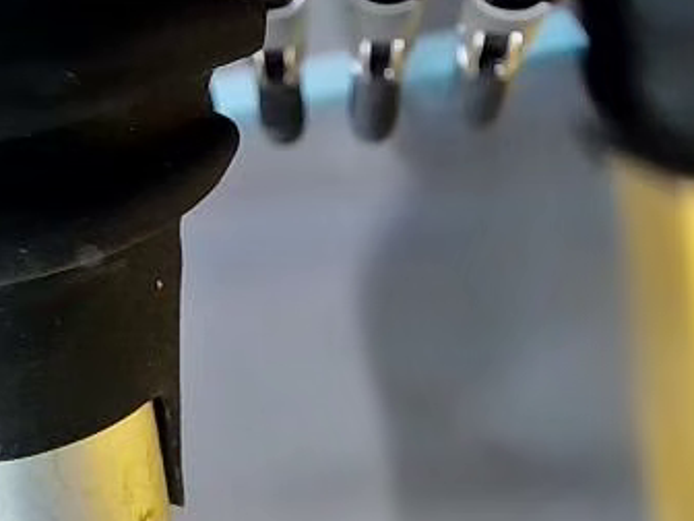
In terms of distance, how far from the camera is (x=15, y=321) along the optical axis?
0.062 meters

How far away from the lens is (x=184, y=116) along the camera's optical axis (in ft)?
0.212

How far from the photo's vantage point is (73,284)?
0.062 meters

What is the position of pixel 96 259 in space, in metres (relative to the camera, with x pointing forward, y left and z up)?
(0.059, 0.024, 0.000)

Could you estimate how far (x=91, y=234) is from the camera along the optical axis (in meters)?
0.056

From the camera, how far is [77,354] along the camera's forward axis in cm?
6.7

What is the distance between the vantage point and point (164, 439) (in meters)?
0.085

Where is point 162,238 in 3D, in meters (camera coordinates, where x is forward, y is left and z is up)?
(0.068, 0.021, 0.002)

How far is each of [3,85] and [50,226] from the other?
0.044ft

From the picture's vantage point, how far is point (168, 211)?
2.47 inches

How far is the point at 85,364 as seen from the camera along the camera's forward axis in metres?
0.069

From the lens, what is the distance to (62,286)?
0.062m

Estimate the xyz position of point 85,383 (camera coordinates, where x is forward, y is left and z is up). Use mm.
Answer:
(70, 30, -14)
